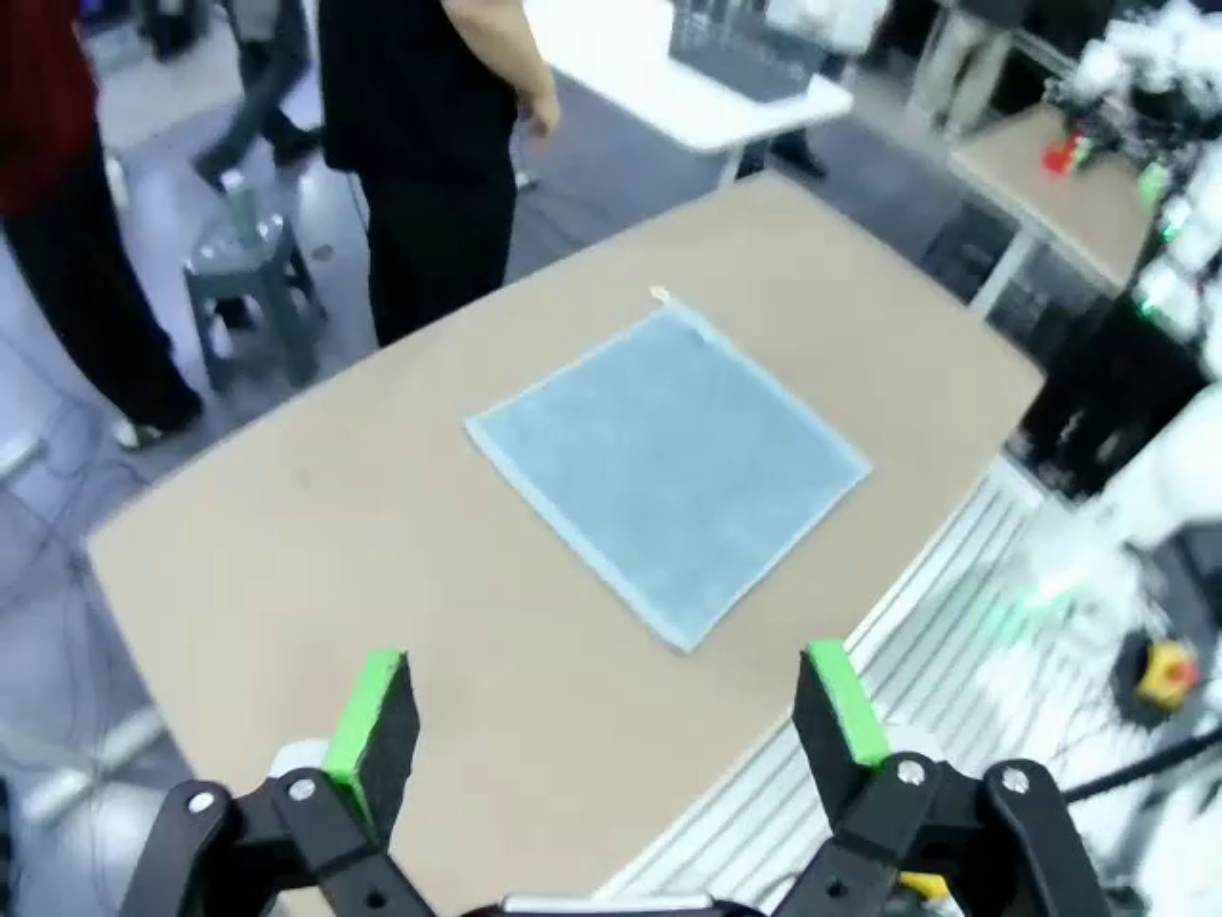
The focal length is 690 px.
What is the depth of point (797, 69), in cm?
132.3
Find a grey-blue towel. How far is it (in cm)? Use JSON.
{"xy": [669, 461], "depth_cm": 75.2}
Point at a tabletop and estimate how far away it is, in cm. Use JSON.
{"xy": [384, 554], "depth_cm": 64.7}
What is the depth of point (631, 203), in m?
2.438
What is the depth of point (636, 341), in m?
0.844
